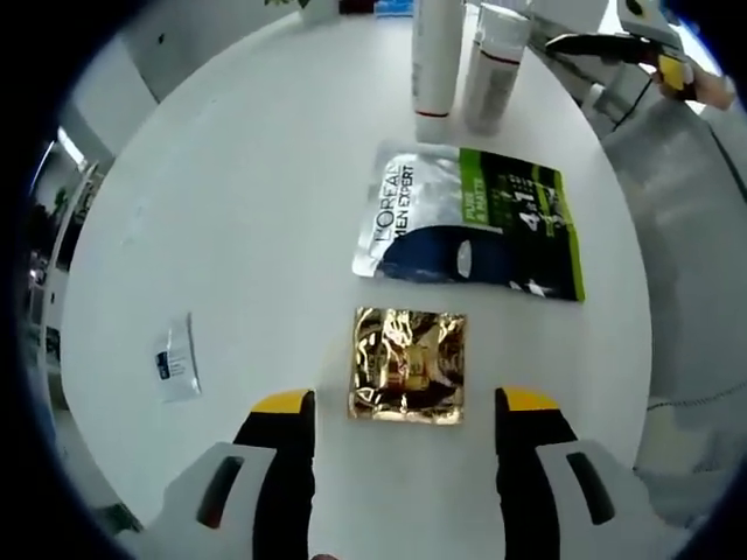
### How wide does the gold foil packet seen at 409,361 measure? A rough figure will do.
A gripper closing on the gold foil packet seen at 409,361 needs an opening of about 6 cm.

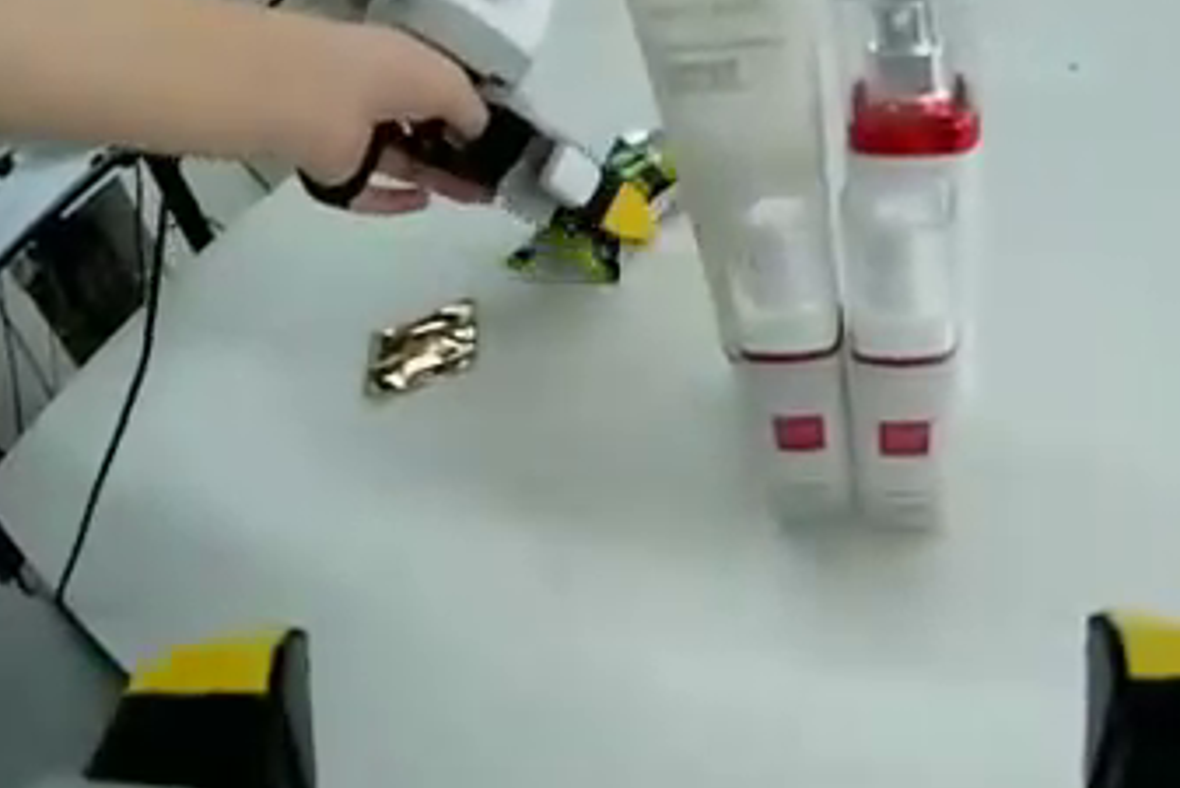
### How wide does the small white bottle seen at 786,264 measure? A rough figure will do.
A gripper closing on the small white bottle seen at 786,264 needs an opening of about 3 cm.

